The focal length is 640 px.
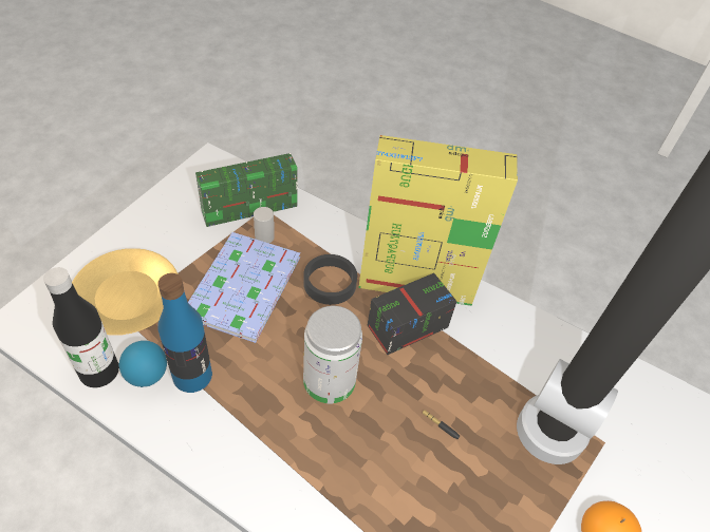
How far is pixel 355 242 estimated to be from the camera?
3.842 feet

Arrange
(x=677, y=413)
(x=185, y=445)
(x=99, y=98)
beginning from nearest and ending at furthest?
(x=185, y=445) < (x=677, y=413) < (x=99, y=98)

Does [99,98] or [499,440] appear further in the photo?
[99,98]

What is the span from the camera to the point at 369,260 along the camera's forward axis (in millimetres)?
1042

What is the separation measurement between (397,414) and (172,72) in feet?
6.436

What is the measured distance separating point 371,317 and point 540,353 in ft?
0.916

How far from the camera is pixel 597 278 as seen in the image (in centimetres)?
196.6

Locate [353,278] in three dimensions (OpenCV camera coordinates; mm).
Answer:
(-3, 20, 1085)

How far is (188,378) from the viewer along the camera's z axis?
92.0 cm

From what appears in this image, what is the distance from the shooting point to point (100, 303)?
3.402 ft

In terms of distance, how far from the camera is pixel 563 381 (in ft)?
2.750

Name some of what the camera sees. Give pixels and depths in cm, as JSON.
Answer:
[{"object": "box", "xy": [247, 188], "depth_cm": 113.3}, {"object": "bottle", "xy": [183, 337], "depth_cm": 84.4}]

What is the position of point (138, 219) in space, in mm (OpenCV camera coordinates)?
(-398, -87, 1168)

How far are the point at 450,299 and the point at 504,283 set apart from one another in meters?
0.964

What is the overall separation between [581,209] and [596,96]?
0.661 meters

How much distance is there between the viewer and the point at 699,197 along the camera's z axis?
54.7cm

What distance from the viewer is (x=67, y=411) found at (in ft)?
5.121

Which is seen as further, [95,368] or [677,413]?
[677,413]
